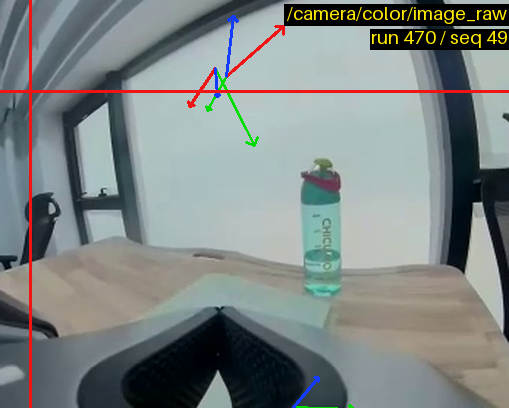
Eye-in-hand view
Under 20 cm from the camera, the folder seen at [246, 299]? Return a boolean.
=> false
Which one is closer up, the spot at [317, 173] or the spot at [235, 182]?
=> spot at [317, 173]
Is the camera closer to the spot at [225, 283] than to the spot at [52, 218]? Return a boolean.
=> true
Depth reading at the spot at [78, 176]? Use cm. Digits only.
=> 163.3
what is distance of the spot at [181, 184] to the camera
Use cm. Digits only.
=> 117.1
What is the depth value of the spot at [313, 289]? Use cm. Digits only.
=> 43.3
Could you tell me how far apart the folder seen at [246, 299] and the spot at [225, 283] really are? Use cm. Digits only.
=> 7.0
